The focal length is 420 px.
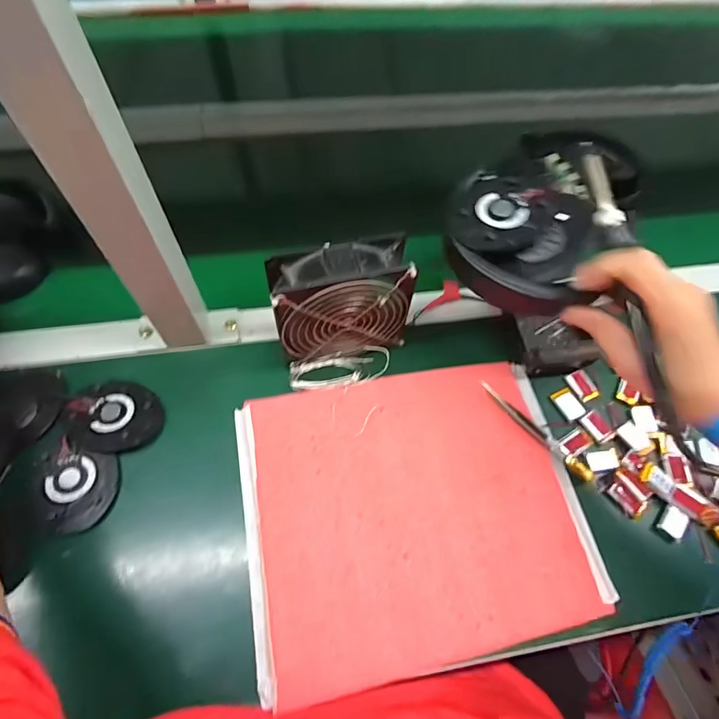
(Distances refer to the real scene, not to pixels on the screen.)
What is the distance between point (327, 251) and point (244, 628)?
0.965ft

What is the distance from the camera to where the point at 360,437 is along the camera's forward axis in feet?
1.257

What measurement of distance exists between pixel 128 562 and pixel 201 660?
0.091 m

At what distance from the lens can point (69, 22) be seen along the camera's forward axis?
211mm

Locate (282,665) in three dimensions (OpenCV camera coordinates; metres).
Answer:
(-0.055, 0.216, 0.299)

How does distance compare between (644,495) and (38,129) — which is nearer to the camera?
(38,129)

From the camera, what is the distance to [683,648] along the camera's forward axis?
56.5 cm

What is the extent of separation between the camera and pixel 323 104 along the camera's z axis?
89.8 centimetres

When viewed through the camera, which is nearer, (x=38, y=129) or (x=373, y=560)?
(x=38, y=129)

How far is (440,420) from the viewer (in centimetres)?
39.0

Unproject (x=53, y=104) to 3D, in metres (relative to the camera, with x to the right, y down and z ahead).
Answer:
(-0.158, -0.132, 0.219)

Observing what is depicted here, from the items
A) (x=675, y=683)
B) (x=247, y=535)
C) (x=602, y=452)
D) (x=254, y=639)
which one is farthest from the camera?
(x=675, y=683)

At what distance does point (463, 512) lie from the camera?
1.165 ft

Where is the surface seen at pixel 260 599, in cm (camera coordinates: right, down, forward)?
(-7.6, 18.4, 32.4)

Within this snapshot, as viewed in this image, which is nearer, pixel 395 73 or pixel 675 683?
pixel 675 683

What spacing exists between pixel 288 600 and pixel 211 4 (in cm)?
94.1

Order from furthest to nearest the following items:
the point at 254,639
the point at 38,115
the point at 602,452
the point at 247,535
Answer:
1. the point at 602,452
2. the point at 247,535
3. the point at 254,639
4. the point at 38,115

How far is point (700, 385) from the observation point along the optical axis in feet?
0.905

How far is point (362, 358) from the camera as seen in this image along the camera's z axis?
0.425m

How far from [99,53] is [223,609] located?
35.17 inches

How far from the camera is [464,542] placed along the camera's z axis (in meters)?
0.344

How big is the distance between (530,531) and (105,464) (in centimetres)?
36.4

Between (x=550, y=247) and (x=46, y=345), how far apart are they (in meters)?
0.473
